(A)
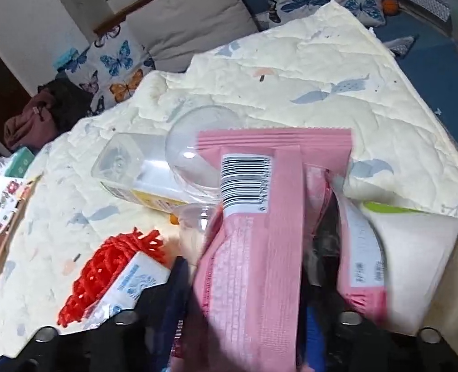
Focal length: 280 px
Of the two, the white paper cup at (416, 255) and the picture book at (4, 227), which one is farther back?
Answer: picture book
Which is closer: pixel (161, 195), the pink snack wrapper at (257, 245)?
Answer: pink snack wrapper at (257, 245)
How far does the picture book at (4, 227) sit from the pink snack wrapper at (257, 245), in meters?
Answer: 0.592
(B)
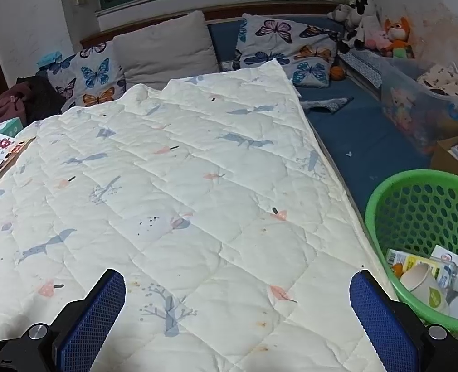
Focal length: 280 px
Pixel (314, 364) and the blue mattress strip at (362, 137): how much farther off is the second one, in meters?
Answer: 0.768
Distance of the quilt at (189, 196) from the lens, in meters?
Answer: 0.339
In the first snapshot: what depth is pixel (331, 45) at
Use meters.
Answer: 0.329
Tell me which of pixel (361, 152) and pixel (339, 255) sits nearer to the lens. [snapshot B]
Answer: pixel (339, 255)
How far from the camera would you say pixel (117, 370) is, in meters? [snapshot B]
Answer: 0.180
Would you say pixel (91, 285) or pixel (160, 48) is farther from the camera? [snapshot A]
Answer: pixel (160, 48)
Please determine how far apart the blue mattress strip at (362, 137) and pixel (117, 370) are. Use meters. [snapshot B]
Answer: 1.014
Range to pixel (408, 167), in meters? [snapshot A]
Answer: 0.184
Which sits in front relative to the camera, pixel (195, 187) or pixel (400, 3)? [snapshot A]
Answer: pixel (195, 187)
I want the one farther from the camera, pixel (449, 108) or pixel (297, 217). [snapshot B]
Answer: pixel (449, 108)
